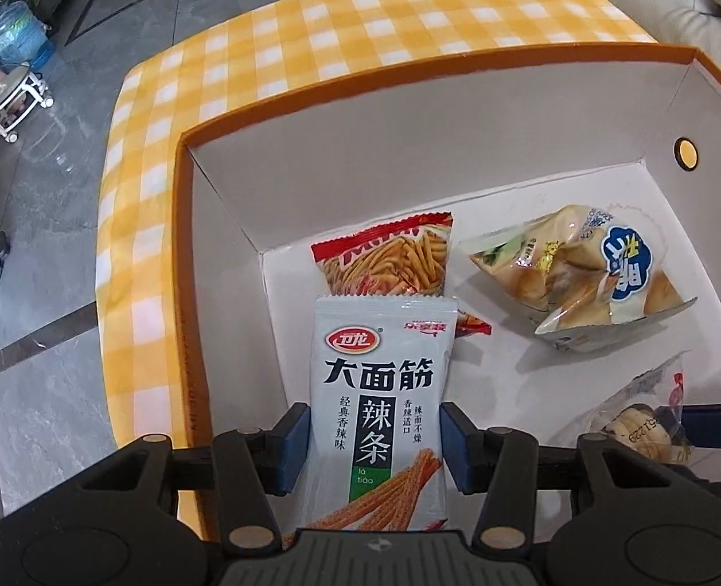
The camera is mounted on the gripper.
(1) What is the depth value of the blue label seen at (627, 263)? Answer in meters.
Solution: 0.18 m
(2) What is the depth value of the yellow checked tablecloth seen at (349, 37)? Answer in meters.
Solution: 0.36 m
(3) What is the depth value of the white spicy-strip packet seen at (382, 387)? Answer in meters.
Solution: 0.15 m
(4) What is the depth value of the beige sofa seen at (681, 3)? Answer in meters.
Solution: 0.40 m
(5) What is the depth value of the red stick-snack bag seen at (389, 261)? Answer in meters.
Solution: 0.20 m
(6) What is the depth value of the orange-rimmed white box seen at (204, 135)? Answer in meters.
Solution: 0.17 m
